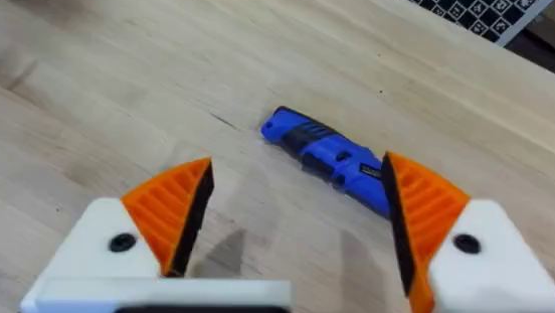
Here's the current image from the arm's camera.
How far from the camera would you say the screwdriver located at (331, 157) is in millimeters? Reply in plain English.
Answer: I'd estimate 379mm.
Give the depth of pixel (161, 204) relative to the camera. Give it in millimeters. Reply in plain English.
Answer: It's about 172mm away.
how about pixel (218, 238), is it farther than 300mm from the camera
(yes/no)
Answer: Yes.
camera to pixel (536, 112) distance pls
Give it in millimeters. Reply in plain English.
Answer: Its depth is about 486mm.
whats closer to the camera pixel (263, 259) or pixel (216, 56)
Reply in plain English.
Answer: Pixel (263, 259) sits closer.
